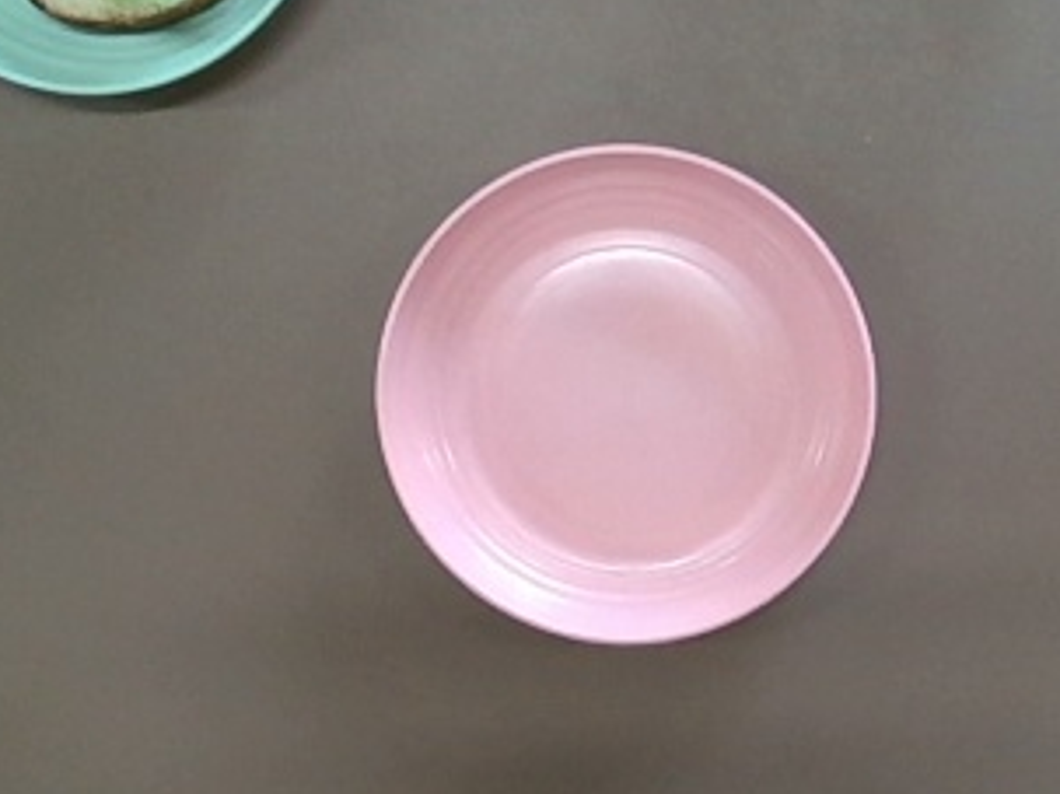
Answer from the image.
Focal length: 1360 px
<question>The pink plate — how wide is it in reality, in m? Format: JSON</question>
<answer>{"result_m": 0.197}</answer>
